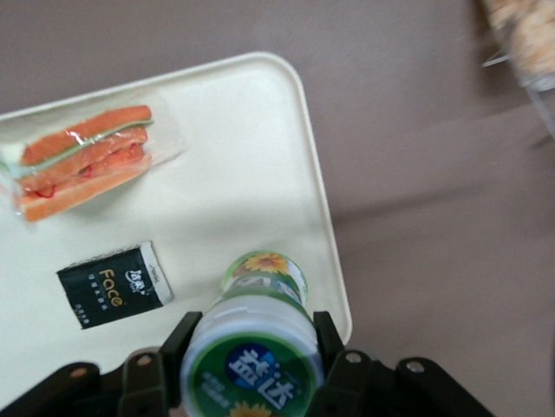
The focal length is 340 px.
Query: Which is closer to where the photo was taken from, the point at (82, 143) or the tray seen at (247, 168)?
Result: the point at (82, 143)
Query: what is distance of the point at (480, 244) to the camera
Result: 29.7 centimetres
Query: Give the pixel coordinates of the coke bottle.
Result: no coke bottle in this image
